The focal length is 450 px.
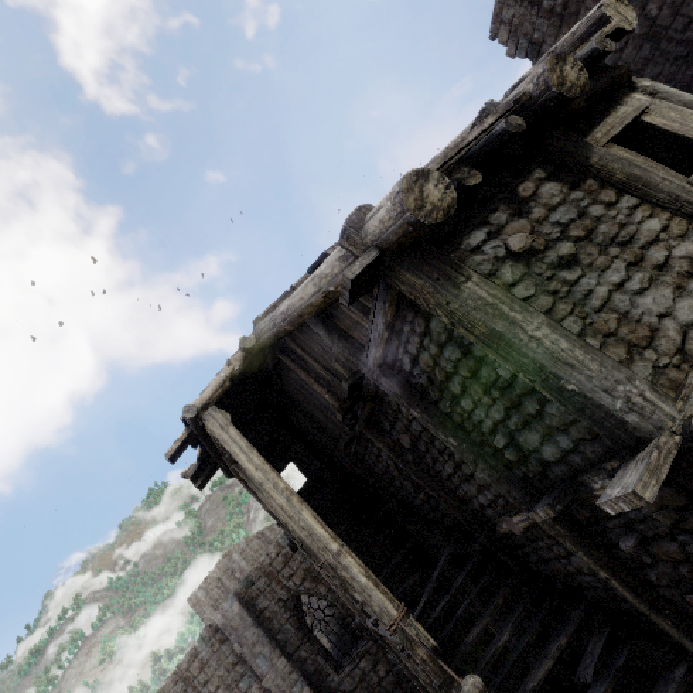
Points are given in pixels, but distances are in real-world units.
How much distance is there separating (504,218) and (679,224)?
5.76ft

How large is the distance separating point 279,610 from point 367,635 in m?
3.58

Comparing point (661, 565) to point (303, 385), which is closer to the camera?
point (661, 565)

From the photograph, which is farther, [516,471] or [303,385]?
[303,385]

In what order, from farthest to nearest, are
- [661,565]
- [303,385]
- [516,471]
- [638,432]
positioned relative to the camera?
[303,385] > [516,471] > [661,565] > [638,432]

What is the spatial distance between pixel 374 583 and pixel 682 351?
5719mm

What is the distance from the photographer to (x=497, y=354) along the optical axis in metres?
4.33

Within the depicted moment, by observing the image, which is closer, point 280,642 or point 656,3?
point 656,3

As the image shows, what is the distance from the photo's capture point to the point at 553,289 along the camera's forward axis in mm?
4547

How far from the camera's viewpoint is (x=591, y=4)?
14.1 metres

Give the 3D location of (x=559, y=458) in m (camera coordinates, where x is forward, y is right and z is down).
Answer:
(5.00, 2.23, 1.19)

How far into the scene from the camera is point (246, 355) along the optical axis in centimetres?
972

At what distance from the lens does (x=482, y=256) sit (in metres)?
4.78

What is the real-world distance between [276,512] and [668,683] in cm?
713

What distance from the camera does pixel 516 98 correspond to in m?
5.26

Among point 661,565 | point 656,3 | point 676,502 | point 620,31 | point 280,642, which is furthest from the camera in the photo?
point 280,642

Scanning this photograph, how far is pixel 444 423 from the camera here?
6251mm

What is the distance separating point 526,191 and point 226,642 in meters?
20.2

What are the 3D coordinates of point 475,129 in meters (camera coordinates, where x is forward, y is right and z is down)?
(5.38, 1.47, -2.51)

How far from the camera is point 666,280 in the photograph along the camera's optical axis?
15.1ft

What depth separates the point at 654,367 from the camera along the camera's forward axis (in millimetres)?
4053

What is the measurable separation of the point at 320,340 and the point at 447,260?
12.3ft

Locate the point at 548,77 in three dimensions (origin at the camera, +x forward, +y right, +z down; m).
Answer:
(5.05, 2.14, -2.89)
